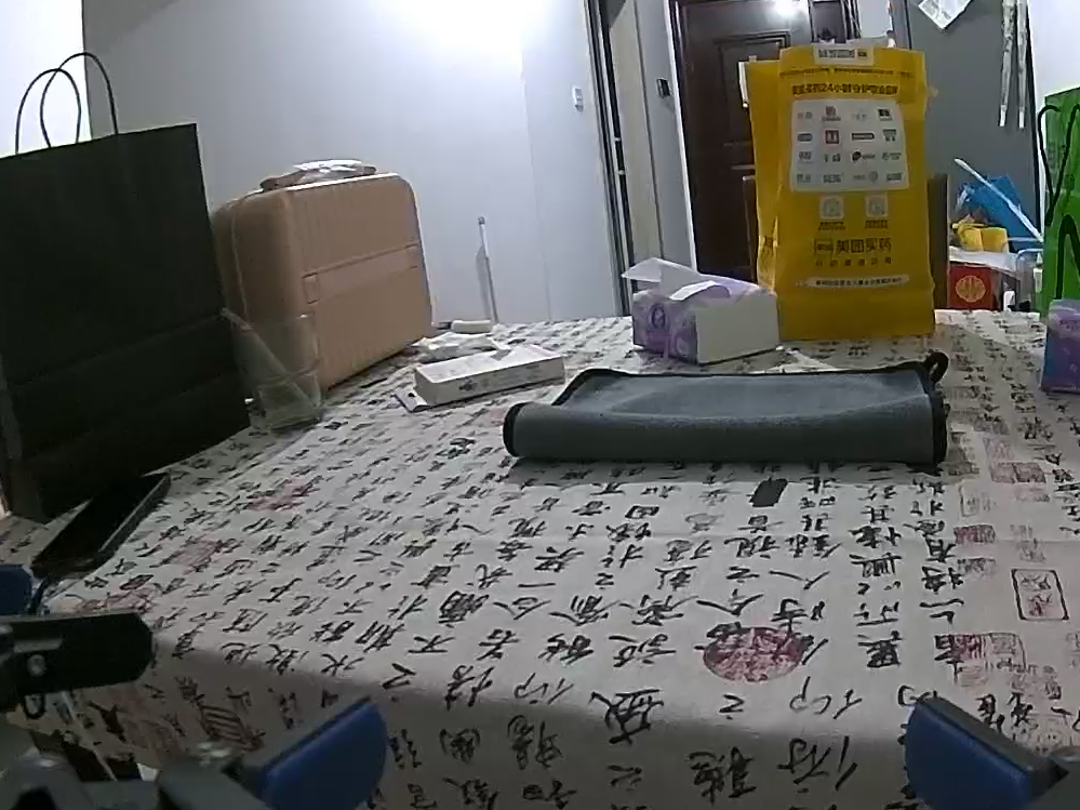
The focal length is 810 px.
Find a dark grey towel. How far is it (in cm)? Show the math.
Pixel: (836, 414)
Opposite edges: (511, 409), (944, 409)
Apparent span = 944 - 511 = 433 px
Physical span: about 28.9 cm
Depth = focal length * physical span / apparent span = 810 * 28.9 / 433 = 54.1 cm
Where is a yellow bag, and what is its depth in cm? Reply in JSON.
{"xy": [836, 117], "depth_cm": 69.7}
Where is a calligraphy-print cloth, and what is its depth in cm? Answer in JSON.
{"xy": [643, 682], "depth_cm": 30.9}
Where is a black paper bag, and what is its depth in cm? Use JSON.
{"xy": [79, 253], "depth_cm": 55.1}
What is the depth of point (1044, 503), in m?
0.415
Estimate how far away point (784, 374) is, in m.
0.666
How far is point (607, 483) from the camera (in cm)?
50.6
